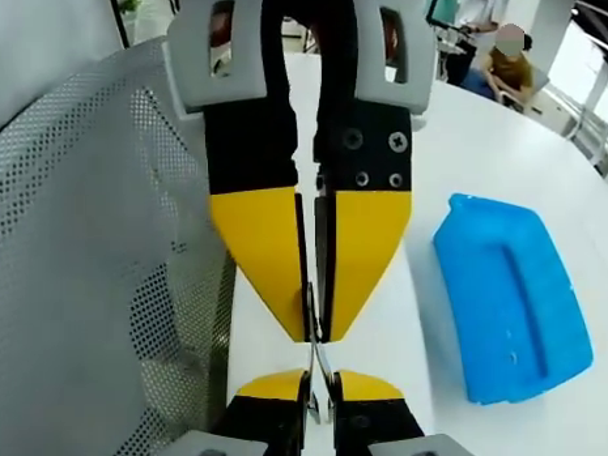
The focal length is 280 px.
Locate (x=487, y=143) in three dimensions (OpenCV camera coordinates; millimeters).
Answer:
(329, -158, 404)

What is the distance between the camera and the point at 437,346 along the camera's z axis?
172 mm

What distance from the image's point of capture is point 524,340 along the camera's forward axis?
17.1 cm

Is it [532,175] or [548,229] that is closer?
[548,229]

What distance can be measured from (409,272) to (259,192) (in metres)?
0.18

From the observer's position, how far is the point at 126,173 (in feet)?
0.49

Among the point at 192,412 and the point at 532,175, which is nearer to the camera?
the point at 192,412

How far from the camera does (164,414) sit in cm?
12.4

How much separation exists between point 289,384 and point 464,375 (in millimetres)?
153

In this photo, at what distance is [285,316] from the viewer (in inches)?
2.81

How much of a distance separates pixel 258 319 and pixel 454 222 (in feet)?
0.55

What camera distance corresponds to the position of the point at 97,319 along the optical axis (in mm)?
112

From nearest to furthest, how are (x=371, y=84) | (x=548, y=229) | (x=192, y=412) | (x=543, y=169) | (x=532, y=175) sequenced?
(x=371, y=84), (x=192, y=412), (x=548, y=229), (x=532, y=175), (x=543, y=169)

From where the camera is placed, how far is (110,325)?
0.12m

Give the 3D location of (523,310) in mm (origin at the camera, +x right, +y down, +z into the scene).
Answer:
(206, 77, 190)

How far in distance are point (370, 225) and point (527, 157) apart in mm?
580

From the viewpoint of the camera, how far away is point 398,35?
6.1 centimetres
